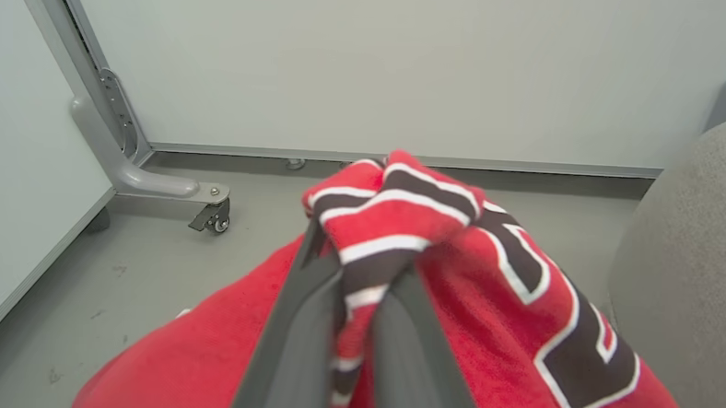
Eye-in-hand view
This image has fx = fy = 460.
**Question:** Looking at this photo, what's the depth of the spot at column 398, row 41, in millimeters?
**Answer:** About 625 millimeters from the camera.

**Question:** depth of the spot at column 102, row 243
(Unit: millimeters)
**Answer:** Roughly 780 millimeters.

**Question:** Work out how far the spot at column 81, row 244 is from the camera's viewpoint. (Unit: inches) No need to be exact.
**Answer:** About 31 inches from the camera.

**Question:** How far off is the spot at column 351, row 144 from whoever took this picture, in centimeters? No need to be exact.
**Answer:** Depth: 77 centimeters.

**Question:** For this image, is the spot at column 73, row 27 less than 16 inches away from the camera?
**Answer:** no

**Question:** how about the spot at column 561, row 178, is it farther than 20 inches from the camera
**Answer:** yes

